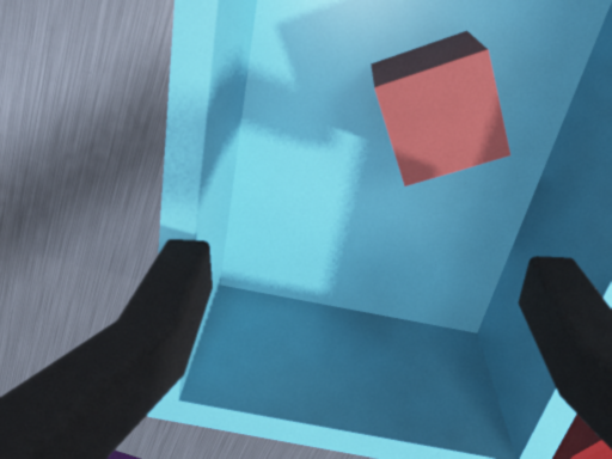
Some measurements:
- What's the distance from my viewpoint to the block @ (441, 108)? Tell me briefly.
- It's about 0.137 m away.
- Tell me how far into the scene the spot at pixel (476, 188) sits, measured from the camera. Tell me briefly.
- Estimated at 0.175 m.
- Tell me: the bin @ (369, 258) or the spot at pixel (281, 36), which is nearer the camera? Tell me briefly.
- The nearer one is the spot at pixel (281, 36).
